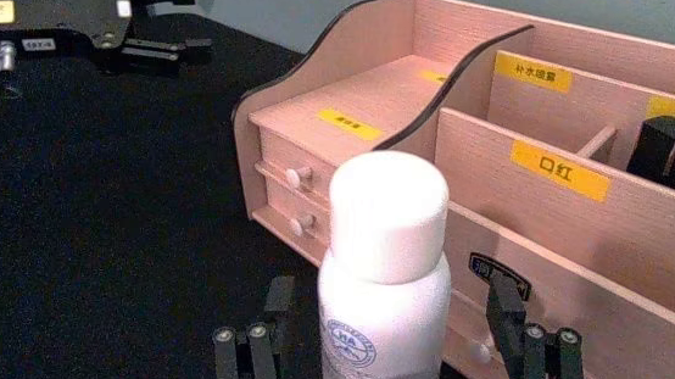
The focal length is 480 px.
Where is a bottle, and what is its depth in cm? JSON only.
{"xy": [385, 279], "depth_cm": 14.0}
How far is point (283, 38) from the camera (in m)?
0.705
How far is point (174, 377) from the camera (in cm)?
24.3
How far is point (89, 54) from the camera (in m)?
0.331
